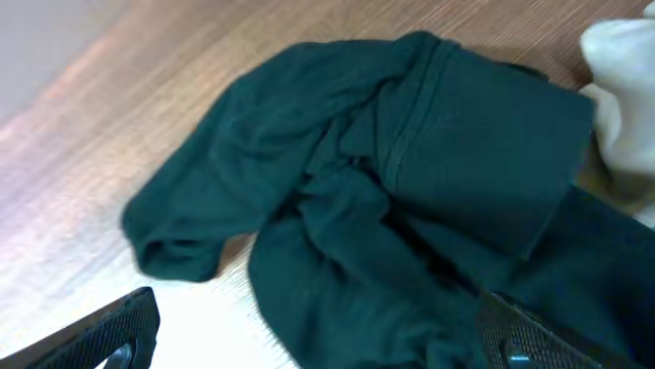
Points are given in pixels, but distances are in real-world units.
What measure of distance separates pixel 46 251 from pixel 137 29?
9.32 inches

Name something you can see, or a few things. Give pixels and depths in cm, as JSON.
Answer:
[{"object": "white cloth", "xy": [624, 93], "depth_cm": 16.9}]

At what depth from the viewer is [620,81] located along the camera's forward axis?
0.567ft

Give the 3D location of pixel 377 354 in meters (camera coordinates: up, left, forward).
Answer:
(-0.083, -0.026, 0.161)

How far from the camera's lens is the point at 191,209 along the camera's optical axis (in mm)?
217

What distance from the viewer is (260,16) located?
299 millimetres

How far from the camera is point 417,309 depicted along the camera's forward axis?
0.160 metres

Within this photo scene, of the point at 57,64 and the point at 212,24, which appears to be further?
the point at 57,64

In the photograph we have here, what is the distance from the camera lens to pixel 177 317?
242 mm

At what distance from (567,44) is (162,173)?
28.7 cm

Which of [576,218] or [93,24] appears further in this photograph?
[93,24]

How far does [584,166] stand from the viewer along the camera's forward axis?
0.183 meters

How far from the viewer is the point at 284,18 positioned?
29.0cm

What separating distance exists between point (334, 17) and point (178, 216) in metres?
0.198

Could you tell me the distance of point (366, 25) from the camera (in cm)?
26.2

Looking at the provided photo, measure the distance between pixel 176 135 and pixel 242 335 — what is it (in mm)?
176

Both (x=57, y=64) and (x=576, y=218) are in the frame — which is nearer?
(x=576, y=218)

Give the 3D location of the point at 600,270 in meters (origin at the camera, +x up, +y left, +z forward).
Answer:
(-0.042, -0.134, 0.160)
